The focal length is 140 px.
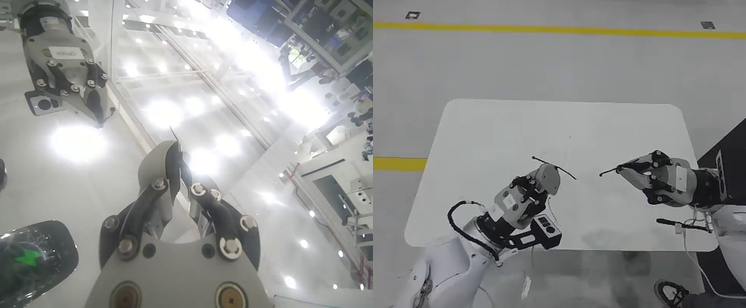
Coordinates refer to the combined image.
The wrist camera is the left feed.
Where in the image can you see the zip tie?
[175,135]

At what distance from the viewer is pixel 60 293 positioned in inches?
48.48

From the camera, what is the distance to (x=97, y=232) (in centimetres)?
159.5
